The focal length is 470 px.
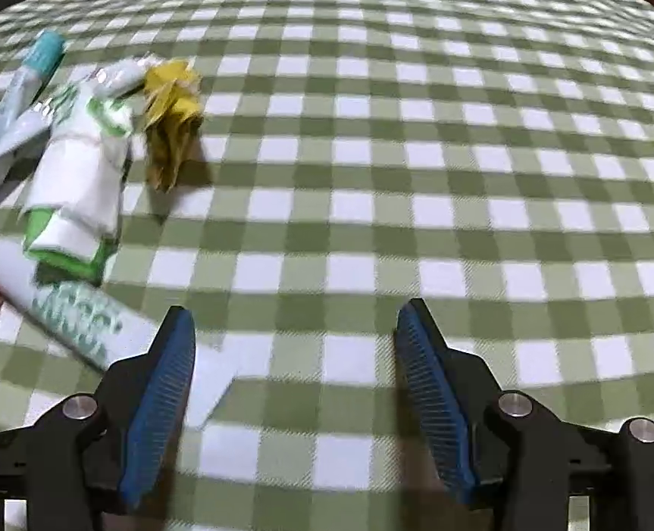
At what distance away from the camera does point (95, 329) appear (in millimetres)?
121

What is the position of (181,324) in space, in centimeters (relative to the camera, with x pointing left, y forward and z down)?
(3.6, 11.4, 1.6)

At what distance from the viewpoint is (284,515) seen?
105mm

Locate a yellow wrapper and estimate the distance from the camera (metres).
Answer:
(173, 120), 0.142 metres

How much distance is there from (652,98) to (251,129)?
22.3 cm

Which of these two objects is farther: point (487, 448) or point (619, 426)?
point (619, 426)

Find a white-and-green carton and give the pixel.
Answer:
(79,177)

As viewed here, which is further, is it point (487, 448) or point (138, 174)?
point (138, 174)

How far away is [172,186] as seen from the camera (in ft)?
0.529

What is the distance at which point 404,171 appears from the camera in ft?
0.559

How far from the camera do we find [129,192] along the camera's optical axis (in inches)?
6.41

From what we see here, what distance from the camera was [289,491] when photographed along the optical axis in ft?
0.356

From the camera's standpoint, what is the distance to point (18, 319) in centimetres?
13.2

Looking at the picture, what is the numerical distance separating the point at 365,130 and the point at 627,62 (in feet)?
0.630

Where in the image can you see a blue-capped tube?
(18, 105)

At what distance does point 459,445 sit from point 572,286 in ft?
0.300

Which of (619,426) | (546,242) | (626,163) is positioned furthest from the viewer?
(626,163)

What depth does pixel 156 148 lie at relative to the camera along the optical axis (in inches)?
5.76

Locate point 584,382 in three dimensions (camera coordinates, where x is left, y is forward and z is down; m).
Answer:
(-0.078, 0.124, 0.038)

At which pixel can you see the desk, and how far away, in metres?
(514, 162), 0.174 metres

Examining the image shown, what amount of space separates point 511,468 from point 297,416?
2.49 inches
